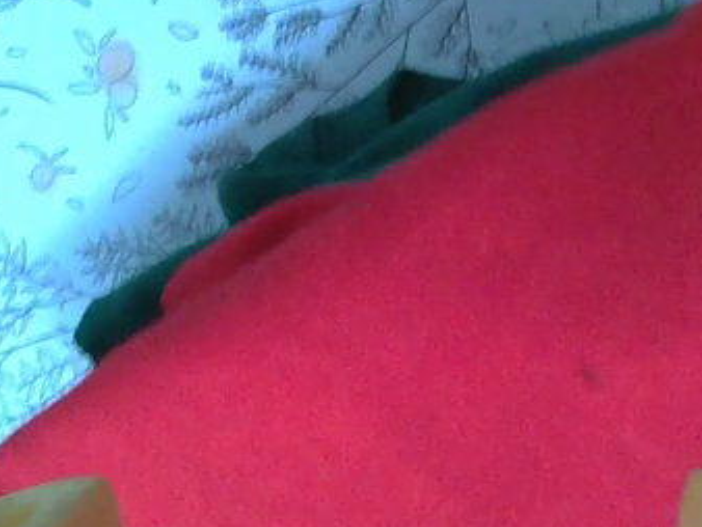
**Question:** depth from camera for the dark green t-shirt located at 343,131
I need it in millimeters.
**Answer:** Somewhere near 219 millimeters.

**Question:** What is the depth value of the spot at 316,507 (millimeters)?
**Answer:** I'd estimate 150 millimeters.

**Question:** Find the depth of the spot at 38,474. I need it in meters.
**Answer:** 0.17 meters from the camera.

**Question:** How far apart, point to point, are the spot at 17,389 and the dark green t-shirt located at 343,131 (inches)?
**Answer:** Estimated: 5 inches.

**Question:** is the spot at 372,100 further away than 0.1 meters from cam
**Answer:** Yes.

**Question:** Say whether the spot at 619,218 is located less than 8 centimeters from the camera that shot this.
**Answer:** No.

